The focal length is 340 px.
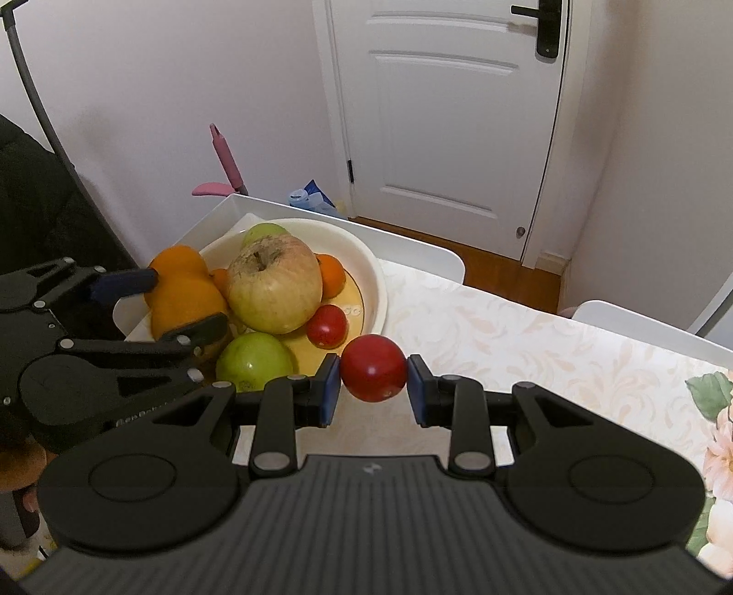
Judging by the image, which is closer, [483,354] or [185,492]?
[185,492]

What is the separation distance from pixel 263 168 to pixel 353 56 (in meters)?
0.50

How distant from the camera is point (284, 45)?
869 millimetres

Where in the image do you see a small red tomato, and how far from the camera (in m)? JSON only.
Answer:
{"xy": [373, 372], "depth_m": 0.134}

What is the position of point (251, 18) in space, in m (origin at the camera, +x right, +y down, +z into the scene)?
(-0.338, -0.759, 0.709)

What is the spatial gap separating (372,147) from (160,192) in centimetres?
82.1

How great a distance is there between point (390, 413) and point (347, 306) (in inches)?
3.92

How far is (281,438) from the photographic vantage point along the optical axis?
66 millimetres

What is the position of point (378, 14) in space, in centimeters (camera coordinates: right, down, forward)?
(2.5, -86.3, 84.3)

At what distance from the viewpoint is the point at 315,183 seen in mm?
1308

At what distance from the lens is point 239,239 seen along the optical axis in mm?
324

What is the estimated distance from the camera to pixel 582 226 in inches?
41.73

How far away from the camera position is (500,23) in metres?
0.71

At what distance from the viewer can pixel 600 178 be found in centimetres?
89.4

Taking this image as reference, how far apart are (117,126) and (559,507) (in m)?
0.85

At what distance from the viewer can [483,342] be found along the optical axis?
0.26 metres

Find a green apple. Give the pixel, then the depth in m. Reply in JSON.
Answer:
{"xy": [254, 364], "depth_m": 0.207}

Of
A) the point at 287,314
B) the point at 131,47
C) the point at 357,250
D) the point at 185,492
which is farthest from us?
the point at 131,47

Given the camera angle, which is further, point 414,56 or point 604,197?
point 414,56
